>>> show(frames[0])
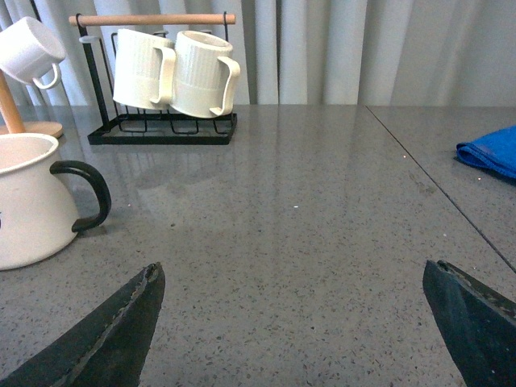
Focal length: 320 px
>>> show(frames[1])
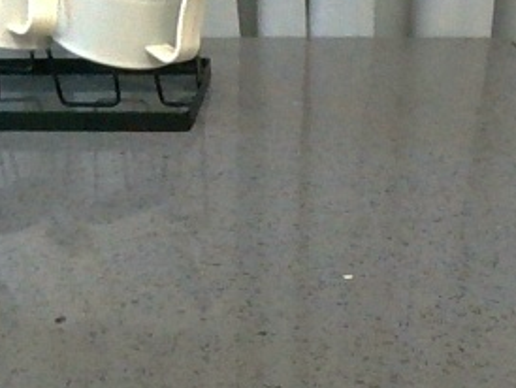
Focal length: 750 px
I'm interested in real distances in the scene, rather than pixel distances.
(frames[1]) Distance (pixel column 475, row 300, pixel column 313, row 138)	200mm.
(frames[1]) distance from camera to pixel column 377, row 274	338mm.
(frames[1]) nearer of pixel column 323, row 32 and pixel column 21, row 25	Pixel column 21, row 25.
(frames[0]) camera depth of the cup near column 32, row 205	242mm.
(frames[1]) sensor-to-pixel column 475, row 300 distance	318mm.
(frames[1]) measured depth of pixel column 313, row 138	492mm.
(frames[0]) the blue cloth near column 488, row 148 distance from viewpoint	404mm.
